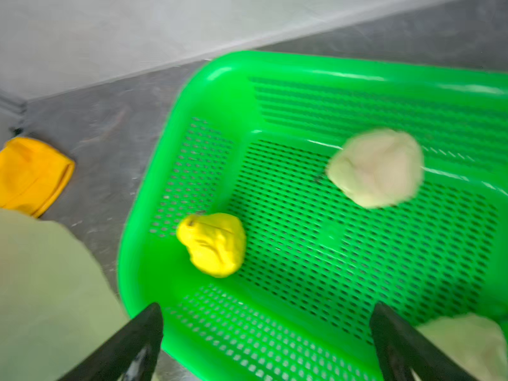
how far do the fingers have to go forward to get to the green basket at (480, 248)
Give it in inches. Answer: 3.9 inches.
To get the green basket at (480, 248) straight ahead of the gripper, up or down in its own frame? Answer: Down.
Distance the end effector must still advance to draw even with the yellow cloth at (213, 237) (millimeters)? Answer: 121 millimeters.
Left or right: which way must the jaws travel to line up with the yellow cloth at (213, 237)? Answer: Left.
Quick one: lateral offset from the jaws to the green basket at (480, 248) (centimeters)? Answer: 19.8 centimeters right.
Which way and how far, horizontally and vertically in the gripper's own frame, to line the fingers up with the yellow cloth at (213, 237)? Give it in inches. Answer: 2.5 inches left; 2.2 inches down.
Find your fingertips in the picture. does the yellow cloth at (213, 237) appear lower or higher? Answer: Higher.
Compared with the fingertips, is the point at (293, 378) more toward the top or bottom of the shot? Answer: Bottom.
